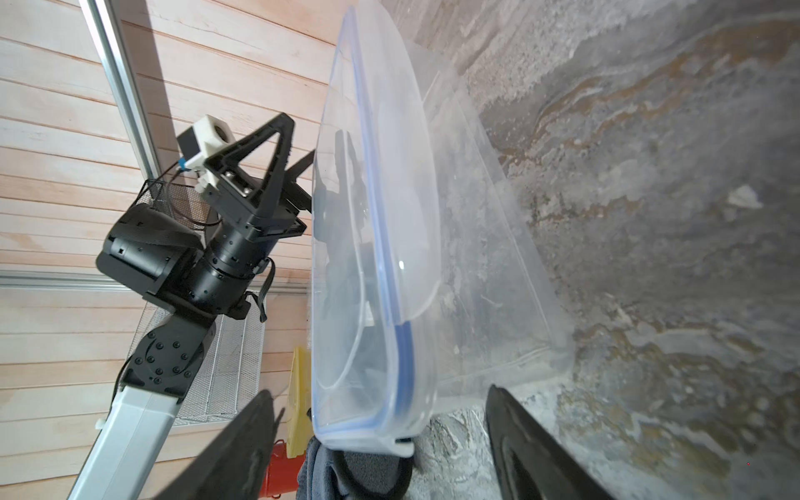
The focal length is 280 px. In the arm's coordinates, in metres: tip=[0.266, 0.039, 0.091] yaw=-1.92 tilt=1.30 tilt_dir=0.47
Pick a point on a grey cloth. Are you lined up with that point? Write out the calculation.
Grey cloth: pixel (376, 473)
Where the gripper would land if it went straight down: (562, 388)
Gap right in the image ≈ -0.132 m
Gap up in the image ≈ -0.076 m
Image right, in the arm's axes = (cos(yaw), sin(yaw)) = (cos(-1.92), sin(-1.92)) = (-0.342, -0.940)
Image up, in the arm's axes = (-sin(yaw), cos(yaw)) = (0.940, -0.342)
Move = gap right * image right + gap up * image up = -0.132 * (-0.342, -0.940) + (-0.076) * (0.940, -0.342) = (-0.026, 0.150) m
Goal = tip + move = (0.266, 0.039) + (-0.026, 0.150) = (0.240, 0.189) m
Length of the move = sqrt((-0.026)^2 + 0.150^2) = 0.152 m
Lined up (within 0.02 m)? 0.152 >= 0.02, so no
